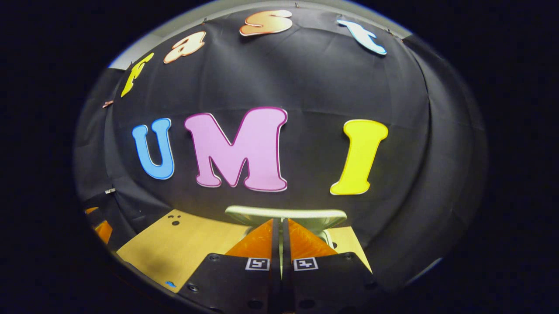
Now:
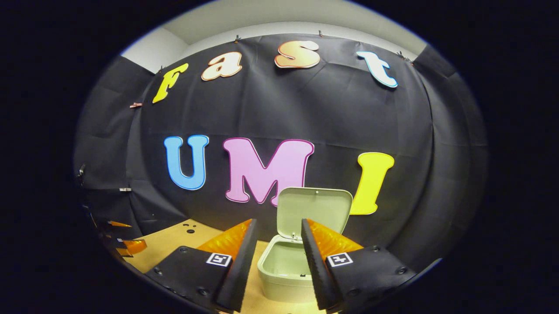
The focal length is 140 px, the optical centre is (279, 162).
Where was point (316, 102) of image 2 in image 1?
[287, 64]
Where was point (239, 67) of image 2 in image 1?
[201, 43]
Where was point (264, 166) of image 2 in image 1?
[231, 143]
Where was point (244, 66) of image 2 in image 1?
[206, 42]
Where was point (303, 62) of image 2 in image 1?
[272, 28]
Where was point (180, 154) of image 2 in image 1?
[147, 142]
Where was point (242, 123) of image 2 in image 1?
[202, 98]
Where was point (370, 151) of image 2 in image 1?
[358, 118]
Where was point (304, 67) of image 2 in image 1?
[273, 32]
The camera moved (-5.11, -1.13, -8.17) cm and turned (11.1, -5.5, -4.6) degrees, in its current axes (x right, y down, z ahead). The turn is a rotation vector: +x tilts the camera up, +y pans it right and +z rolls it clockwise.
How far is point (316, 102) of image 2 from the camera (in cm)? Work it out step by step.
In image 1: (287, 64)
Lens distortion: too large to triangulate
Depth by eye ≈ 44.5 cm
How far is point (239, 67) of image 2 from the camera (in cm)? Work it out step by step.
In image 1: (201, 43)
Lens distortion: too large to triangulate
Depth by eye ≈ 46.9 cm
